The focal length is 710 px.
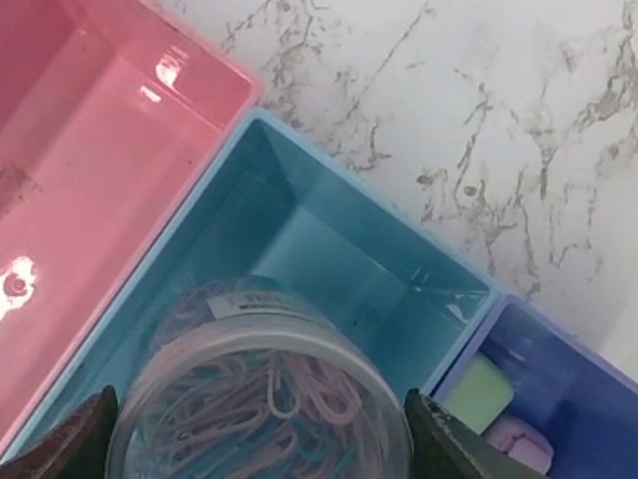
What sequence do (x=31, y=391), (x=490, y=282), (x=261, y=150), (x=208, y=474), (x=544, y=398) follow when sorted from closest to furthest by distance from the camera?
1. (x=208, y=474)
2. (x=490, y=282)
3. (x=261, y=150)
4. (x=31, y=391)
5. (x=544, y=398)

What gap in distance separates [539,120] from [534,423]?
0.105 meters

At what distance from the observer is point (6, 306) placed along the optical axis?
22.3 cm

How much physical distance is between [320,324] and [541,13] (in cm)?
16.2

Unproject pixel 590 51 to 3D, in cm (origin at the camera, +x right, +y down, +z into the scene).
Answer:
(9.4, -6.5, 25.9)

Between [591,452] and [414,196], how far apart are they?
0.101 m

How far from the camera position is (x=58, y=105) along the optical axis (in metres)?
0.230

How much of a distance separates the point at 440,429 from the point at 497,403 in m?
0.110

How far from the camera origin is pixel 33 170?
22.7 cm

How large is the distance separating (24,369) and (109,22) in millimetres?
111

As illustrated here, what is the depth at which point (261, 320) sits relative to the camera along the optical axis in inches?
5.70

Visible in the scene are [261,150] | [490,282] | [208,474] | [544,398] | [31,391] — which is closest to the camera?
[208,474]

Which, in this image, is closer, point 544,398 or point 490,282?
point 490,282

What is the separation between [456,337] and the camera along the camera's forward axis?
17.2cm

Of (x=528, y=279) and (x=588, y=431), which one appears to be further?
(x=528, y=279)

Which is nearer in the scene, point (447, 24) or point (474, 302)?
point (474, 302)

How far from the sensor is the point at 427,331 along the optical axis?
19.4cm

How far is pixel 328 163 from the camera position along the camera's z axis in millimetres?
168

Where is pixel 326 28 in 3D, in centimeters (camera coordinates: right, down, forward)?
(0.2, -7.1, 24.7)

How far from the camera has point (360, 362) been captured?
139mm

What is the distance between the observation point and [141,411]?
0.130m

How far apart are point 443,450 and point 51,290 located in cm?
15.7

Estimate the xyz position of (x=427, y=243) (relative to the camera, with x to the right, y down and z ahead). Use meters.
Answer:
(0.026, 0.001, 0.173)
